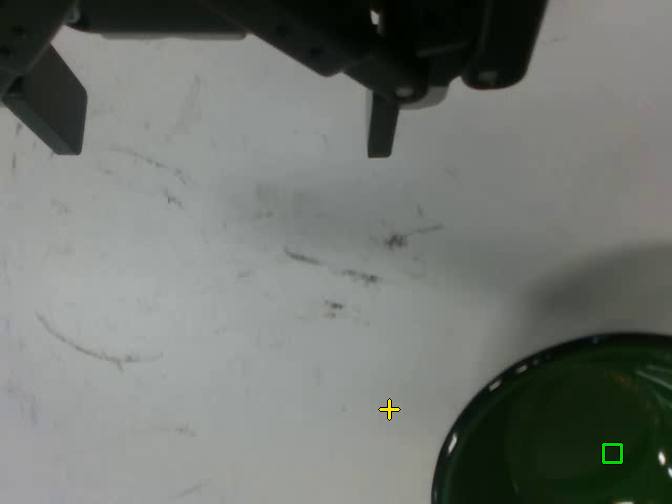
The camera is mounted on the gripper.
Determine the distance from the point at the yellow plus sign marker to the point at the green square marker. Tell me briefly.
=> ~10.1 centimeters
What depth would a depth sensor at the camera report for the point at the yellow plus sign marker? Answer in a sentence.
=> I'd say 29.7 centimeters.
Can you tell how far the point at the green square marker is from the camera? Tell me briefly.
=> 28.8 centimeters or so.
